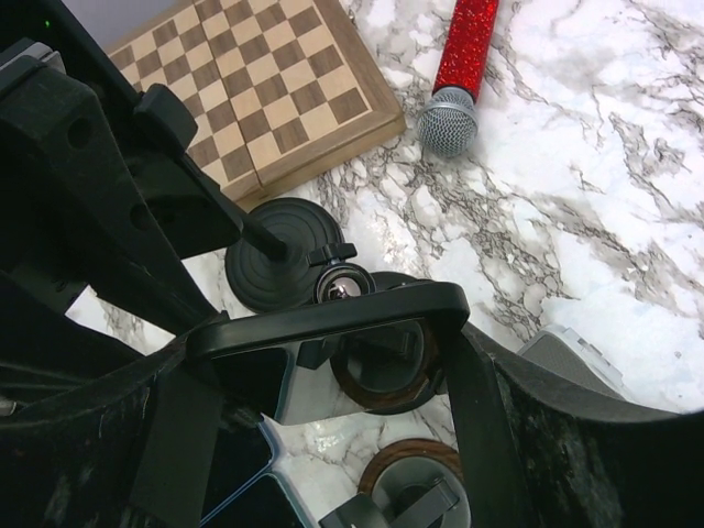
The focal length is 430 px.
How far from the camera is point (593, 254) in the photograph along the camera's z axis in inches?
13.04

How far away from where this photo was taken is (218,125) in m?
0.430

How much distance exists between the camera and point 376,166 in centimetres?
40.2

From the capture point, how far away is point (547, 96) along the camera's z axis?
0.380m

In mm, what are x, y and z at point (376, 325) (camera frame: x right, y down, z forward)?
(5, 14, 102)

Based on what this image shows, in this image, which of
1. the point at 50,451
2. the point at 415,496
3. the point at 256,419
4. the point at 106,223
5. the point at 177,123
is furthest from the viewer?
the point at 415,496

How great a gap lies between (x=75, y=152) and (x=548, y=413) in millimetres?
123

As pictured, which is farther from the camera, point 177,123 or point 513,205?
point 513,205

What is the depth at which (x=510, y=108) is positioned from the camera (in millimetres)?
385

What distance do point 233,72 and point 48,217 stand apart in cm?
36.7

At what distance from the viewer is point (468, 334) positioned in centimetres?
11.7

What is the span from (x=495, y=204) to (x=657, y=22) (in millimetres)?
219

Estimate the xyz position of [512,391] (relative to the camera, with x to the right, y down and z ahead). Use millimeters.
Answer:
(30, 24, 82)

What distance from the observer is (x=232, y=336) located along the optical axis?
101 millimetres

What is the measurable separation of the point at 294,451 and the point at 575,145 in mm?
342

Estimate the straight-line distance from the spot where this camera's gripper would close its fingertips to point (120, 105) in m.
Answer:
0.124

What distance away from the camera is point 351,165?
16.09 inches

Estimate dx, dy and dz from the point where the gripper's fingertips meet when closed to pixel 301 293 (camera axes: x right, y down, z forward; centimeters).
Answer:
(-3.9, 0.3, 21.9)

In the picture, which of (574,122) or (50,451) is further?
(574,122)

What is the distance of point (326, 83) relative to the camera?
0.413m

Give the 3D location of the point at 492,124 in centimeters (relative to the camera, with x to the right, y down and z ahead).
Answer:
(12.3, -12.7, 38.5)

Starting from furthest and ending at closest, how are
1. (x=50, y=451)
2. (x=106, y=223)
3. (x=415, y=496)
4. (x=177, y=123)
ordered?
(x=415, y=496), (x=177, y=123), (x=106, y=223), (x=50, y=451)

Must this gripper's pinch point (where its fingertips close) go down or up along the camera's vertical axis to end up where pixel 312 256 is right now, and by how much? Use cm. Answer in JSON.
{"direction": "up", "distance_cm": 2.4}

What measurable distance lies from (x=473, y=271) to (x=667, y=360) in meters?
0.146

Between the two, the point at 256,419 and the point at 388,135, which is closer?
the point at 256,419

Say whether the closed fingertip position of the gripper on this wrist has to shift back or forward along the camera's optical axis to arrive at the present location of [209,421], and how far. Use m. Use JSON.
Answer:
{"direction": "back", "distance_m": 0.025}

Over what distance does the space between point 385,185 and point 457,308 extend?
29.8cm
